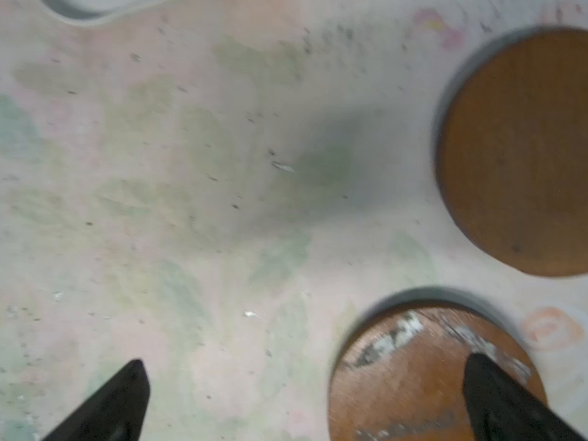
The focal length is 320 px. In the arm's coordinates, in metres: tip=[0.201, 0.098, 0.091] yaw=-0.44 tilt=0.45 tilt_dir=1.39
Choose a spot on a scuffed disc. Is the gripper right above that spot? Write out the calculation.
Scuffed disc: pixel (407, 389)
Where the gripper would land: (317, 282)
Gap right in the image ≈ 0.047 m
Gap up in the image ≈ -0.048 m
Image right, in the arm's axes = (cos(yaw), sin(yaw)) = (cos(-0.44), sin(-0.44)) = (0.905, -0.426)
Image up, in the arm's axes = (-sin(yaw), cos(yaw)) = (0.426, 0.905)
Move = gap right × image right + gap up × image up = 0.047 × (0.905, -0.426) + (-0.048) × (0.426, 0.905) = (0.022, -0.063) m
New position = tip + move = (0.201, 0.098) + (0.022, -0.063) = (0.223, 0.035) m
Length of the move = √(0.022² + (-0.063)²) = 0.067 m
Lined up (within 0.02 m)? 0.067 ≥ 0.02, so no
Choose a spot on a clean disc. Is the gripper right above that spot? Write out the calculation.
Clean disc: pixel (560, 152)
Where the gripper would land: (317, 282)
Gap right in the image ≈ 0.117 m
Gap up in the image ≈ 0.065 m
Image right, in the arm's axes = (cos(yaw), sin(yaw)) = (cos(-0.44), sin(-0.44)) = (0.905, -0.426)
Image up, in the arm's axes = (-sin(yaw), cos(yaw)) = (0.426, 0.905)
Move = gap right × image right + gap up × image up = 0.117 × (0.905, -0.426) + 0.065 × (0.426, 0.905) = (0.134, 0.009) m
New position = tip + move = (0.201, 0.098) + (0.134, 0.009) = (0.335, 0.107) m
Length of the move = √(0.134² + 0.009²) = 0.134 m
Lined up (within 0.02 m)? 0.134 ≥ 0.02, so no
